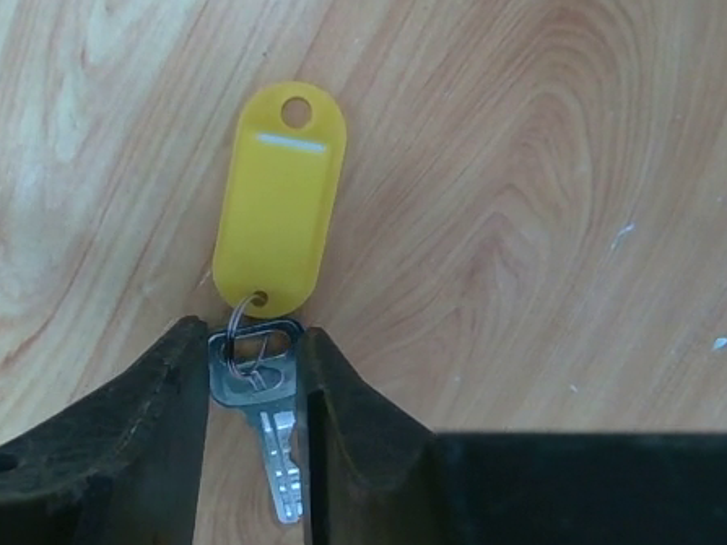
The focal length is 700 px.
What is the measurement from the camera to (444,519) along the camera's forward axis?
0.113 feet

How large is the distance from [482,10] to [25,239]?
10.3 centimetres

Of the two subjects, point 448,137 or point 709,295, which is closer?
point 448,137

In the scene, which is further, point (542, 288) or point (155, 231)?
point (542, 288)

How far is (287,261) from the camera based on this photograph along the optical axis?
14.3 centimetres

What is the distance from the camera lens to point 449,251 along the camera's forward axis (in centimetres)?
15.6

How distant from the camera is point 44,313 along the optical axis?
5.54 inches

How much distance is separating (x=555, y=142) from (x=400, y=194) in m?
0.04

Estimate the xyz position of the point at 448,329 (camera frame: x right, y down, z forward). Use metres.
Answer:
(0.019, 0.013, 0.162)

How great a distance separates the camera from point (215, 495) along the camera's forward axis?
163 millimetres

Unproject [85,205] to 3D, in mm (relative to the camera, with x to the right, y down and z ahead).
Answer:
(-57, -14, 136)

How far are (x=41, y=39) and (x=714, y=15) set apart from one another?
13.6cm

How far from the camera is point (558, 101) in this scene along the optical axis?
0.493 ft

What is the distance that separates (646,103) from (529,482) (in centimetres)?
13.8

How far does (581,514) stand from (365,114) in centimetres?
11.7

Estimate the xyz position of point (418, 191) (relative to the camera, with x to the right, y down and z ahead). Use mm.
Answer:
(11, -17, 150)

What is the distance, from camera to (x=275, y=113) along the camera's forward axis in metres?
0.14

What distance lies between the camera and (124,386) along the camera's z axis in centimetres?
10.3

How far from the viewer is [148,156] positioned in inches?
5.34

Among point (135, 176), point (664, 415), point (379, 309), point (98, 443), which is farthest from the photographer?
point (664, 415)

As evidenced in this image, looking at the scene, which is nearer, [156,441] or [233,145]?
[156,441]

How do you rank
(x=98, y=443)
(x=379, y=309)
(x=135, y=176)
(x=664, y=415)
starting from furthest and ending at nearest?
(x=664, y=415) → (x=379, y=309) → (x=135, y=176) → (x=98, y=443)

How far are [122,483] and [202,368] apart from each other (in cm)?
7.1
